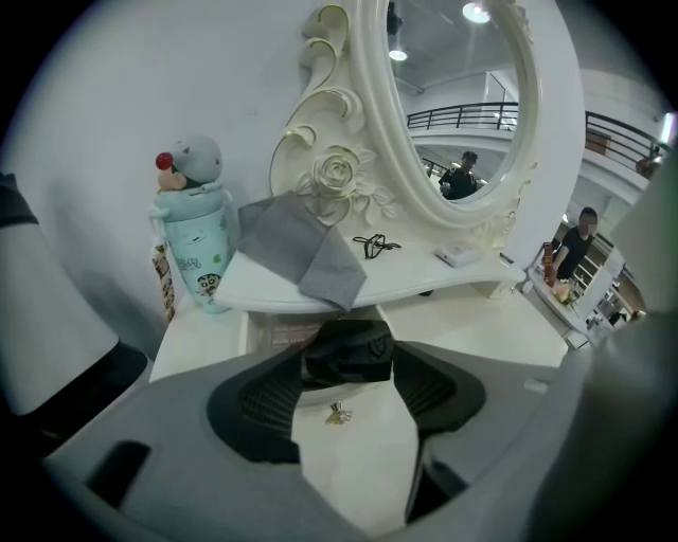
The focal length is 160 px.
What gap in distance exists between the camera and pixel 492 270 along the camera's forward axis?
0.29 m

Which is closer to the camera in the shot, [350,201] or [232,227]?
[232,227]

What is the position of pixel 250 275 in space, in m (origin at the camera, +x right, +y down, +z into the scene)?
(-0.095, 0.007, 0.150)

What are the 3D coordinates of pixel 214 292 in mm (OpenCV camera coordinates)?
(-166, 31, 173)

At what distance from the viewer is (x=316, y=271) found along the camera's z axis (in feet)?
0.51

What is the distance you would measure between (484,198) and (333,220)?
1.267 ft

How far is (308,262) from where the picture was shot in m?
0.16

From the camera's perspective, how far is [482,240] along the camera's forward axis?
0.36 meters

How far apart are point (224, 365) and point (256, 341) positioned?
9.8 centimetres

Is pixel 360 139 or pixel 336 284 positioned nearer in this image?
pixel 336 284

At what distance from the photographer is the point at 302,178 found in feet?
0.61

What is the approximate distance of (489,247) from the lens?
1.259ft

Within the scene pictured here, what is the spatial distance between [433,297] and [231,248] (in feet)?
1.26

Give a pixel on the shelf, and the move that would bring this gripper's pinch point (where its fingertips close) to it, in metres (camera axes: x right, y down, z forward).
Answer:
(425, 276), offset (0.108, -0.042, 0.103)

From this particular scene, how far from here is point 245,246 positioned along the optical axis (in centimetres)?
17.2

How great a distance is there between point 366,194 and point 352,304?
0.17m

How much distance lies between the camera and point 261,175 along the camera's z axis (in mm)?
175

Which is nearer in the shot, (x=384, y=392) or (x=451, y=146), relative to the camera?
(x=384, y=392)
